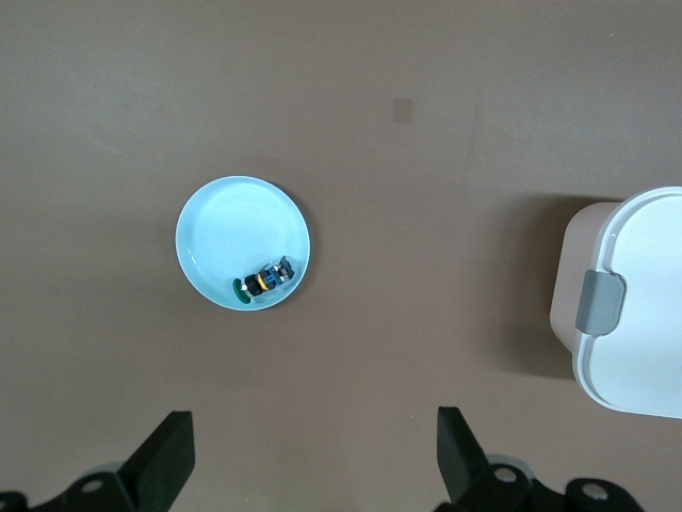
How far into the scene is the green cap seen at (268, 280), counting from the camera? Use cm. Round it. 54cm
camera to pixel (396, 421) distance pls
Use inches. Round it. 24in
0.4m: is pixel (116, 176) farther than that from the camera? yes
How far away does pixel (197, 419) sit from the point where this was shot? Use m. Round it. 0.64m
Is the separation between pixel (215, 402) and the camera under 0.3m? no
